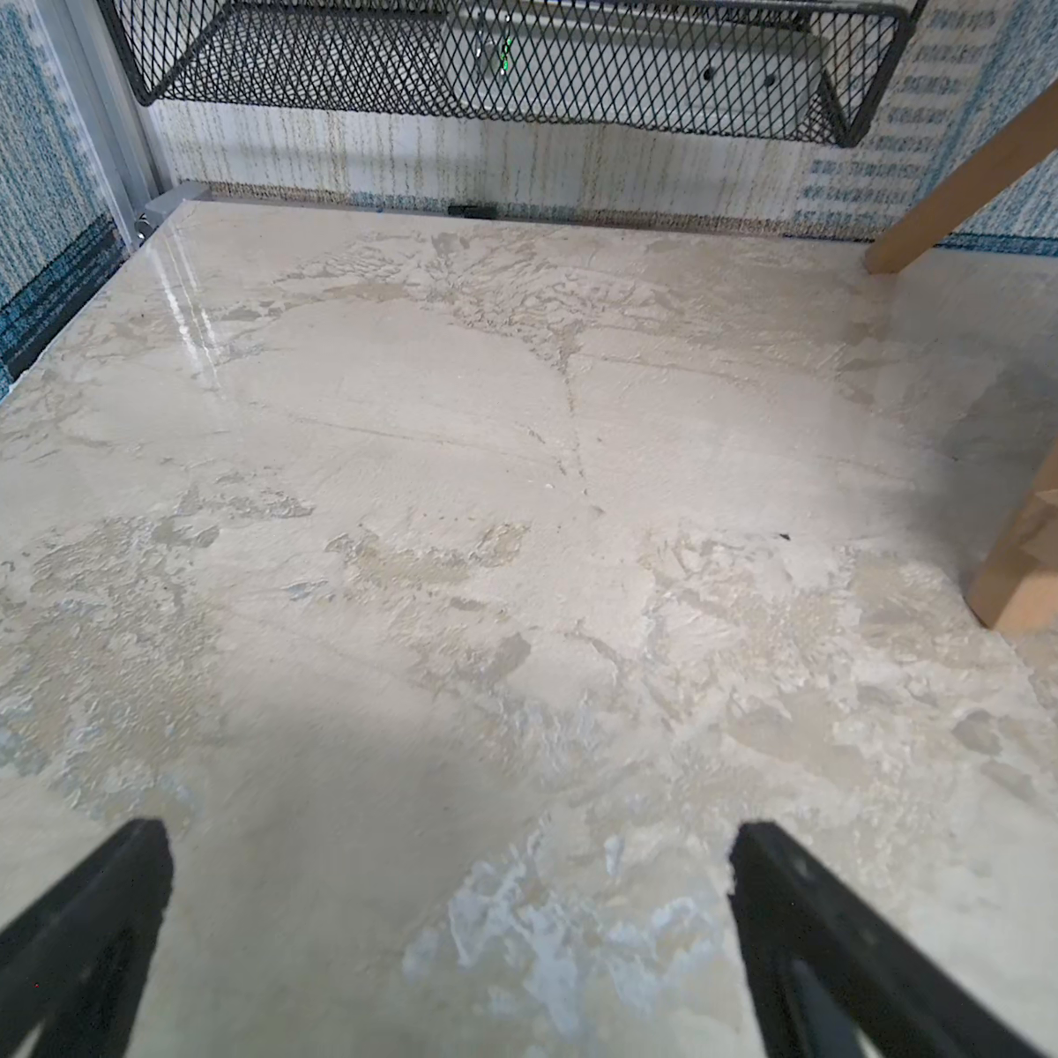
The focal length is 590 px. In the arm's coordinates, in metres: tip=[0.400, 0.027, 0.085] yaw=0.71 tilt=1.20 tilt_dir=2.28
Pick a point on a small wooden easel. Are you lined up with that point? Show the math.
Small wooden easel: pixel (1039, 558)
Going straight down, the gripper lands at: (454, 929)
Error right in the image ≈ 0.169 m
Error up in the image ≈ 0.079 m
Image right, in the arm's axes = (cos(yaw), sin(yaw)) = (cos(0.71), sin(0.71)) = (0.758, 0.652)
Image up, in the arm's axes = (-sin(yaw), cos(yaw)) = (-0.652, 0.758)
Move = error right × image right + error up × image up = 0.169 × (0.758, 0.652) + 0.079 × (-0.652, 0.758) = (0.077, 0.170) m
Goal = tip + move = (0.400, 0.027) + (0.077, 0.170) = (0.477, 0.197) m
Length of the move = √(0.077² + 0.170²) = 0.187 m
Lined up (within 0.02 m)? 0.187 ≥ 0.02, so no
